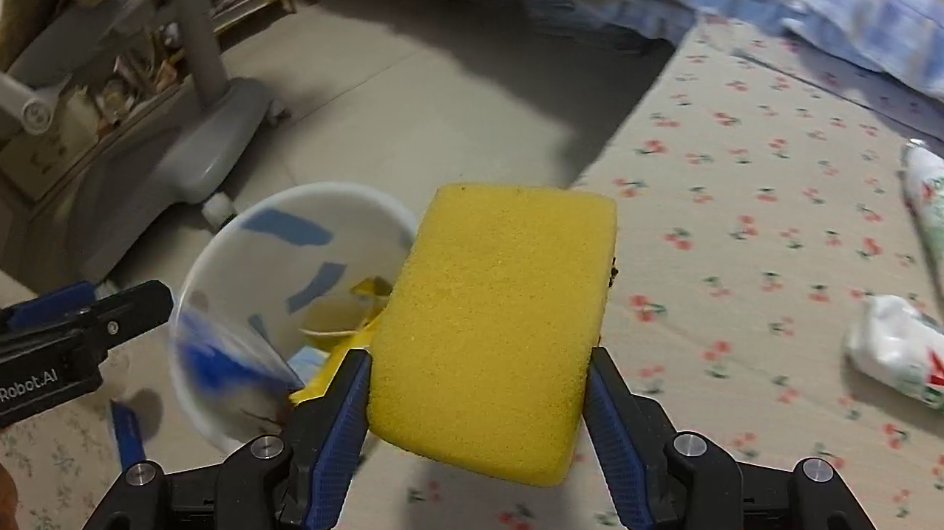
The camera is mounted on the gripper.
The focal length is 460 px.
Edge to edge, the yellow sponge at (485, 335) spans 58 mm.
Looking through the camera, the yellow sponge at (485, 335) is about 117 mm away.
